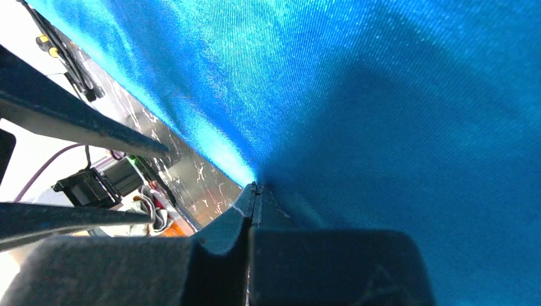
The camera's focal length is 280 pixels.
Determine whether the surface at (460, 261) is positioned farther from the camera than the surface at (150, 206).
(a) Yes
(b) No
(b) No

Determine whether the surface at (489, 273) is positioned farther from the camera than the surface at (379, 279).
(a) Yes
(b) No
(a) Yes

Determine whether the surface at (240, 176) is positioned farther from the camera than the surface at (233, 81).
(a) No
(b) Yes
(b) Yes

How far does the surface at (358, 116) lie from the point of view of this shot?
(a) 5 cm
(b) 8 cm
(b) 8 cm

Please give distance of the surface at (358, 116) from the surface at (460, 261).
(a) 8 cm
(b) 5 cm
(b) 5 cm

